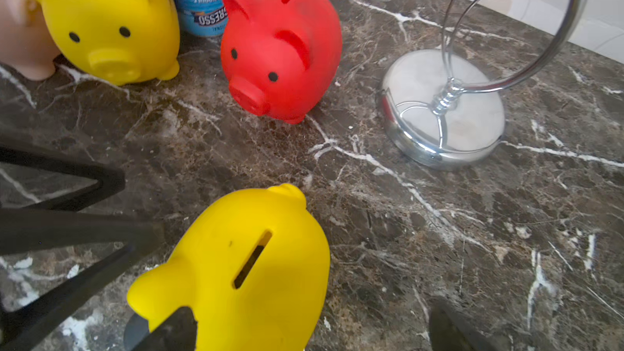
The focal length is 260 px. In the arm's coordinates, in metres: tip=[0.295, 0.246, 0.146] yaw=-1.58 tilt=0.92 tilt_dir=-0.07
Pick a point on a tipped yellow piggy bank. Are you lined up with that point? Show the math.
Tipped yellow piggy bank: at (248, 275)
Going straight down, the gripper lands at: (306, 316)
Gap right in the picture ≈ -0.031 m
Gap up in the picture ≈ 0.018 m
Picture right, in the arm's axes = (cos(yaw), sin(yaw)) = (cos(-1.58), sin(-1.58)) = (-0.009, -1.000)
Picture up, in the arm's axes = (-sin(yaw), cos(yaw)) = (1.000, -0.009)
Move = gap right · picture right + gap up · picture up = -0.031 · (-0.009, -1.000) + 0.018 · (1.000, -0.009) = (0.018, 0.031) m
New position = tip + move = (0.295, 0.246) + (0.018, 0.031) = (0.313, 0.277) m
Distance to move = √(0.018² + 0.031²) = 0.036 m
Lined up (within 0.02 m)? 0.036 ≥ 0.02, so no
